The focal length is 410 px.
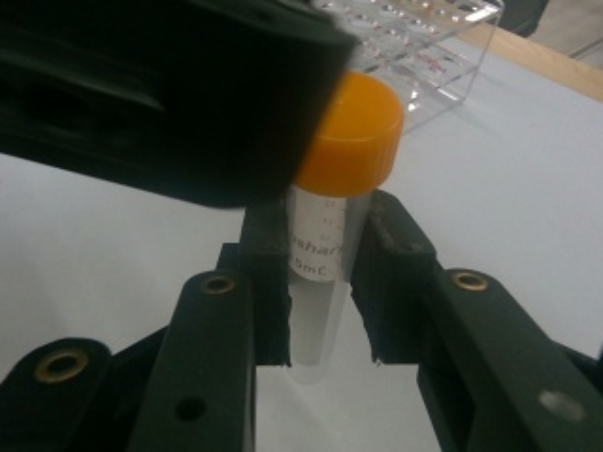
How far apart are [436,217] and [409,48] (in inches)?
3.77

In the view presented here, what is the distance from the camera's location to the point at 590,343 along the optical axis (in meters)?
0.195

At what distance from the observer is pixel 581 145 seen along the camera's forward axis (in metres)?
0.292

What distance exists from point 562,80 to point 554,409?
0.430 m

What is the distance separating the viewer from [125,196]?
237 mm

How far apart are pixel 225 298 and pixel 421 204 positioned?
0.650ft

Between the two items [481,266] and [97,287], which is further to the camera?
[481,266]

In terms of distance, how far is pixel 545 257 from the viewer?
0.227 metres

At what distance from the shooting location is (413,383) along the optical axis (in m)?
0.178

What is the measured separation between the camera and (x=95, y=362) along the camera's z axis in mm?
58

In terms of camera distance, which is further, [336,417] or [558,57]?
[558,57]

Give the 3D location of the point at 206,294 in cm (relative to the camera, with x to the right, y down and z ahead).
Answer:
(-1.6, 1.2, 7.0)

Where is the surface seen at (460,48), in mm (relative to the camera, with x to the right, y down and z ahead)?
(145, -162, 375)

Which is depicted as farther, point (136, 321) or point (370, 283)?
point (136, 321)

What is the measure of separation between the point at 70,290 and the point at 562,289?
0.248m

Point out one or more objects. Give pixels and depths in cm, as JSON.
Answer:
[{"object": "cap", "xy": [353, 132], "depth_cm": 6.3}]

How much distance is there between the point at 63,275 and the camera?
0.657 feet

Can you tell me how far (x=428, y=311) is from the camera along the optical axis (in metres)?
0.078
